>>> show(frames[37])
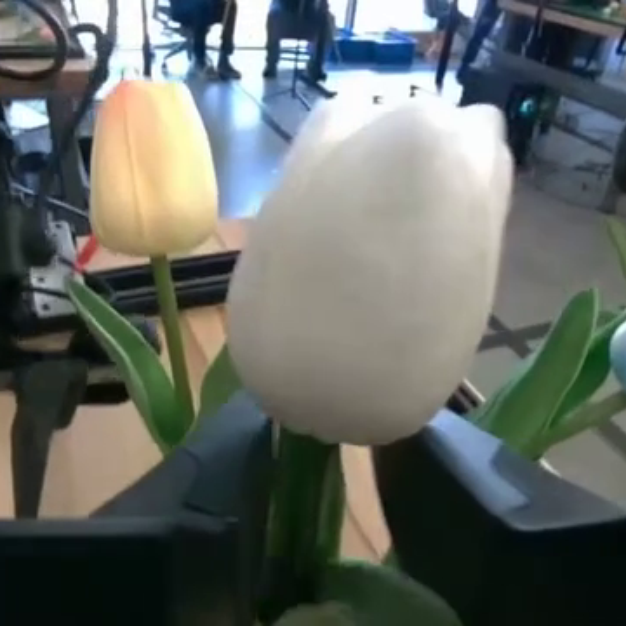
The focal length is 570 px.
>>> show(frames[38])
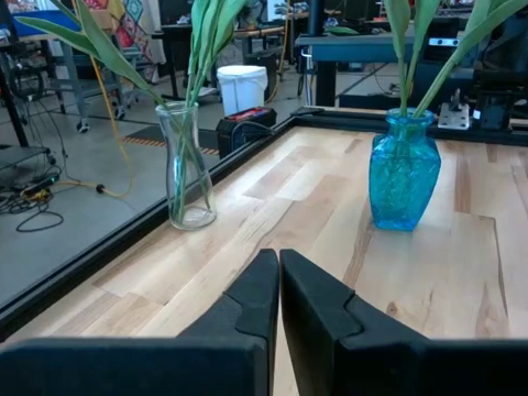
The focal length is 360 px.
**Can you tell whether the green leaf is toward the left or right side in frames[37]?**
left

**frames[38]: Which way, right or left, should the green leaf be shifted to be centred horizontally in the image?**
right

